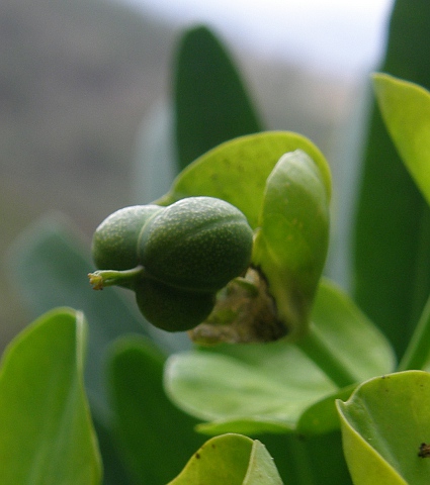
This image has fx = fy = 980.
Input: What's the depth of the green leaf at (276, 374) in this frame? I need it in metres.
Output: Depth: 0.054 m.
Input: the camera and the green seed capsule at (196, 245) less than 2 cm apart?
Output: No
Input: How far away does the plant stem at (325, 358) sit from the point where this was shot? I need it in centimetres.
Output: Roughly 4.7 cm from the viewpoint.
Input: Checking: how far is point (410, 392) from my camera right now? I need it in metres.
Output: Point (410, 392) sits about 0.035 m away.
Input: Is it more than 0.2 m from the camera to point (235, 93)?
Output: No
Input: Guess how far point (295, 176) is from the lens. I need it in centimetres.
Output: Somewhere near 4.0 cm.
